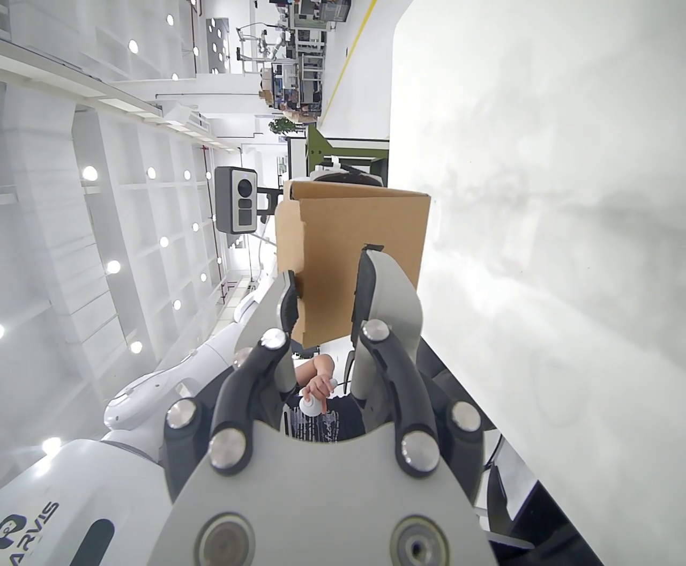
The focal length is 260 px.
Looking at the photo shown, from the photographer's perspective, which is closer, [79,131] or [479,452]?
[479,452]

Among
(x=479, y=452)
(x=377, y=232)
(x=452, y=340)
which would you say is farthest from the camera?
(x=452, y=340)

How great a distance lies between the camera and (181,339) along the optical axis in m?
5.26

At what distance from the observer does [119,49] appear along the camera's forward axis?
3.58 metres

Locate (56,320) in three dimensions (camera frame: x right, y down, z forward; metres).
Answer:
(-3.755, 0.670, 3.157)

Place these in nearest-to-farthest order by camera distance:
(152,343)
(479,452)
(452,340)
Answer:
(479,452) < (452,340) < (152,343)

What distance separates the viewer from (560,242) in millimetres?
209

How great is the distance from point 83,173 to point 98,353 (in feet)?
8.76

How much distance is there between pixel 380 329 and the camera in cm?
8.7

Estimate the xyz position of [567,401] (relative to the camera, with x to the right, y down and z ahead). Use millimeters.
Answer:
(203, 115, 207)

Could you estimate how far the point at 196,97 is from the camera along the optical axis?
4325 mm

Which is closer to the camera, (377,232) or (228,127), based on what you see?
(377,232)

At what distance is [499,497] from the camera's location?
583mm

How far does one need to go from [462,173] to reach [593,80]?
169mm

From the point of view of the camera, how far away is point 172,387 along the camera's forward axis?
0.44 metres

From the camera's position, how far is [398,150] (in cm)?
52.9

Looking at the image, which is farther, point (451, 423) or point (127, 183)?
point (127, 183)

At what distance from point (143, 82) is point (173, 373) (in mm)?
5428

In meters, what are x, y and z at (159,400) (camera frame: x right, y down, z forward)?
(-0.299, 0.219, 0.417)

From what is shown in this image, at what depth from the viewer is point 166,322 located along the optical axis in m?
4.88

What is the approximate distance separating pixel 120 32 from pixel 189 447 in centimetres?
610.2

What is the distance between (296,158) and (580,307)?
161.3 cm

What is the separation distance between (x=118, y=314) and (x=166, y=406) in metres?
4.94
